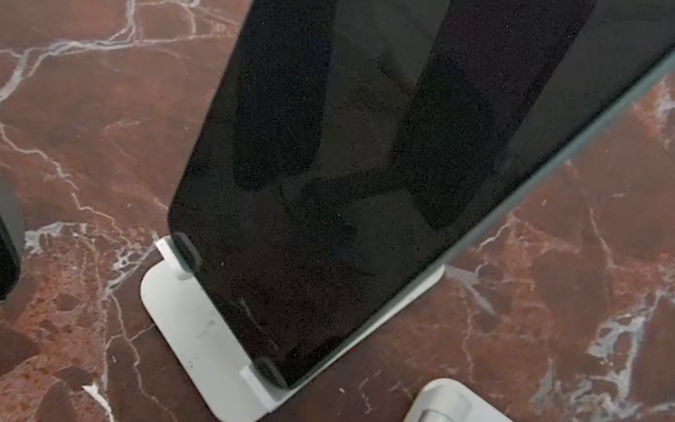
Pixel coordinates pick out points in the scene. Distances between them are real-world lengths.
Calculate the distance from pixel (x=62, y=375) to pixel (x=284, y=110).
12.3 centimetres.
Calculate the distance from pixel (x=425, y=95) to pixel (x=509, y=76).
1.5 centimetres.
Calculate the distance from pixel (x=237, y=248) to pixel (x=71, y=230).
8.6 centimetres.
Tell me the distance from the viewpoint to pixel (x=509, y=76).
10.4 centimetres.
Give me the depth of pixel (x=284, y=110).
13.8 centimetres.
